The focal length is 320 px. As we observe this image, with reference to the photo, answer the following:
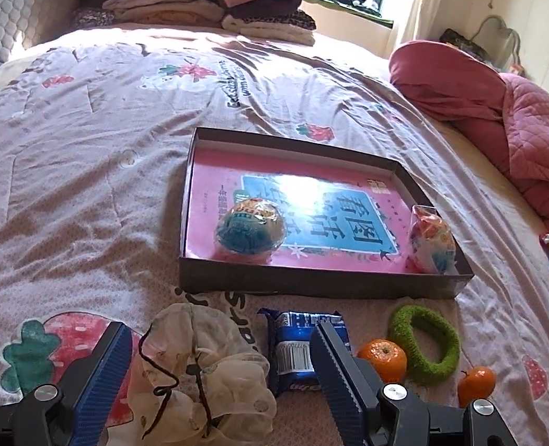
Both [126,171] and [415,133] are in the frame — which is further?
[415,133]

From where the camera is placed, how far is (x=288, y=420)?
0.186 meters

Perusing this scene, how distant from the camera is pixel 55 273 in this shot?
0.710 ft

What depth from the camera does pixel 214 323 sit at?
0.626ft

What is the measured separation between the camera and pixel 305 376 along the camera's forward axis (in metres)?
0.187

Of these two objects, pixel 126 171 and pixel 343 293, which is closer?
pixel 343 293

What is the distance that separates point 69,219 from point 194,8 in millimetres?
1170

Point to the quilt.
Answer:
(31, 209)

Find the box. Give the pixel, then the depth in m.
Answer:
[313, 285], 0.259 m

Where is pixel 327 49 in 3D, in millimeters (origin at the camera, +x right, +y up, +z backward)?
(243, 725, -1209)

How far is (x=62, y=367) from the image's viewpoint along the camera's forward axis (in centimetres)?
16.0

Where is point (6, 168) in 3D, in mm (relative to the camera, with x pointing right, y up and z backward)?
(-307, 71, -277)

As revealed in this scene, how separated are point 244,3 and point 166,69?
698 millimetres

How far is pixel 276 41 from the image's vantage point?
111.9 cm

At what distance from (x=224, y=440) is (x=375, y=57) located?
1706 millimetres

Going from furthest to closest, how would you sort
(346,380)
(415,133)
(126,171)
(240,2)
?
(240,2)
(415,133)
(126,171)
(346,380)

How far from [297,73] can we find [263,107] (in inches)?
10.65

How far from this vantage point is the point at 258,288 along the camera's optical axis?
0.252m

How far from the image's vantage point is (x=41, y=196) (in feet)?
0.842

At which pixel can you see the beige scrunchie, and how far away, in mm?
(206, 389), 142 mm

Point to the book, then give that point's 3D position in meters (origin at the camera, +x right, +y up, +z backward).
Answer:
(334, 198), at (0.073, 0.029, -0.388)
